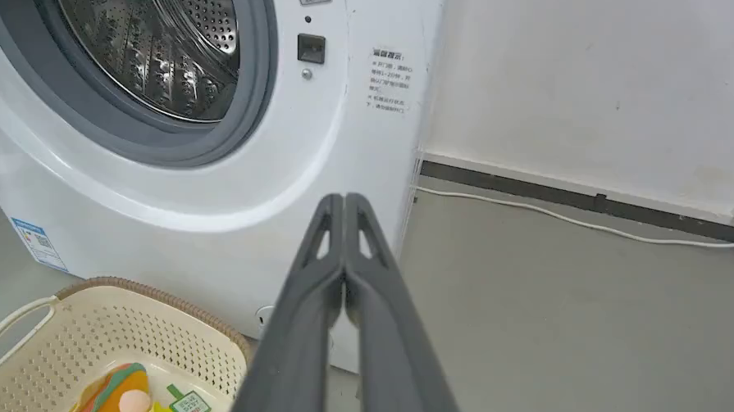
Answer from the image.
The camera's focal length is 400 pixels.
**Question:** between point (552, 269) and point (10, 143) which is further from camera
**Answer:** Point (552, 269)

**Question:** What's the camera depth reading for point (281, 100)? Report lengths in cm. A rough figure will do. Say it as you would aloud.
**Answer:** Thirty-seven centimetres

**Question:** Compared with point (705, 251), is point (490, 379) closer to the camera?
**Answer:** Yes

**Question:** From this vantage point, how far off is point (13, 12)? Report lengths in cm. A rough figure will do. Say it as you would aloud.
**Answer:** Forty-one centimetres

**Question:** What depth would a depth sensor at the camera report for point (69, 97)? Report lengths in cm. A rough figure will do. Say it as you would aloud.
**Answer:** Forty-five centimetres

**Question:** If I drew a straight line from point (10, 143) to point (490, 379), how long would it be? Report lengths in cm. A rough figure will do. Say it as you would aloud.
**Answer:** Seventy-seven centimetres

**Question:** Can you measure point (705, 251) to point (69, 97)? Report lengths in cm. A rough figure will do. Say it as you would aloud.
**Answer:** One hundred eighteen centimetres

